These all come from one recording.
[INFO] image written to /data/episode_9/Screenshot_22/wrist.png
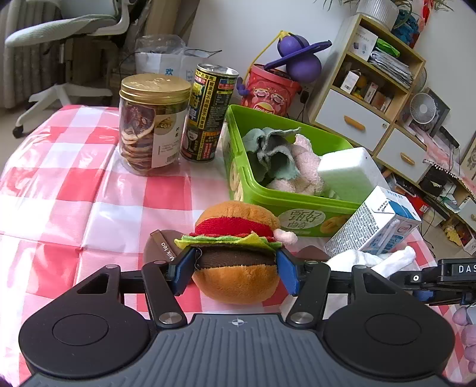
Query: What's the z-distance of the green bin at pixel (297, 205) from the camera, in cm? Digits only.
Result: 20.3
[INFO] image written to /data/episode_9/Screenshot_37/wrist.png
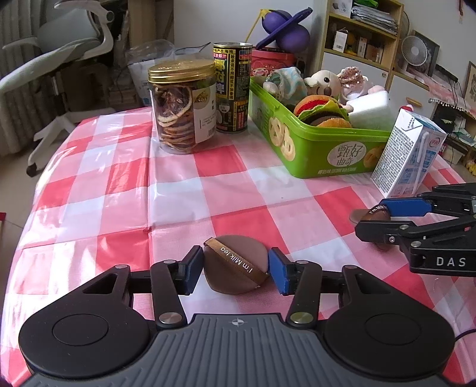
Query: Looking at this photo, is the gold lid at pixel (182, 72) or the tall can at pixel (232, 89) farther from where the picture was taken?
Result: tall can
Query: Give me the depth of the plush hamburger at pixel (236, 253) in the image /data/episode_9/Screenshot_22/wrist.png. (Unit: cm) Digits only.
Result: 13.0
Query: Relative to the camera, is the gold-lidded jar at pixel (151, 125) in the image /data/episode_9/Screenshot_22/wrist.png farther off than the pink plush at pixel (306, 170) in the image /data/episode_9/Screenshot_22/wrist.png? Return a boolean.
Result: False
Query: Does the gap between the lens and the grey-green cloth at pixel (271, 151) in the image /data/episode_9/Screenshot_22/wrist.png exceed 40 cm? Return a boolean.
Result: False
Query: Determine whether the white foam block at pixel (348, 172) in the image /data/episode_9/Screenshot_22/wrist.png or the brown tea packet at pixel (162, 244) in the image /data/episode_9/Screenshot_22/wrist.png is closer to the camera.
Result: brown tea packet
